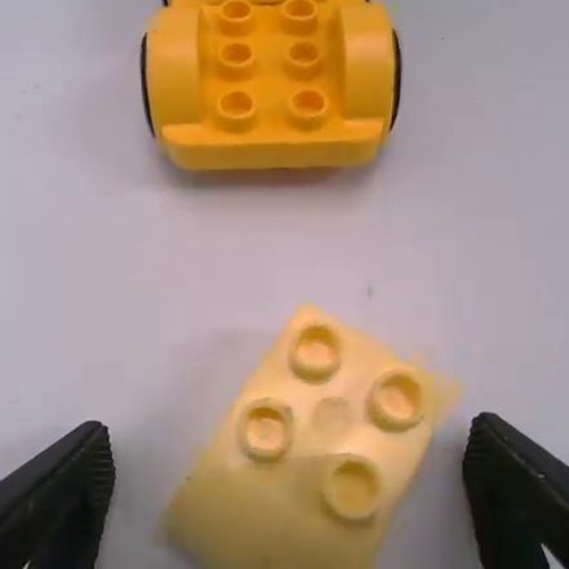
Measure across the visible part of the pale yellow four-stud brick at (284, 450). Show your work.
Actual span ≈ 3.2 cm
Edges: (223, 416), (393, 512)
Apparent span = √((393 − 223)² + (512 − 416)²) = 195 px
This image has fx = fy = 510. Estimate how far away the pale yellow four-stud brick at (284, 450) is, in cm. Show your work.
Depth = focal length × actual span ÷ apparent span = 510 × 3.2 ÷ 195 = 8.4 cm
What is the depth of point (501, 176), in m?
0.135
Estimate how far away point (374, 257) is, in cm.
12.3
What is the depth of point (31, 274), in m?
0.120
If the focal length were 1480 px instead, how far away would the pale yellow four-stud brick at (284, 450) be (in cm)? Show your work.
Depth = focal length × actual span ÷ apparent span = 1480 × 3.2 ÷ 195 = 24.3 cm
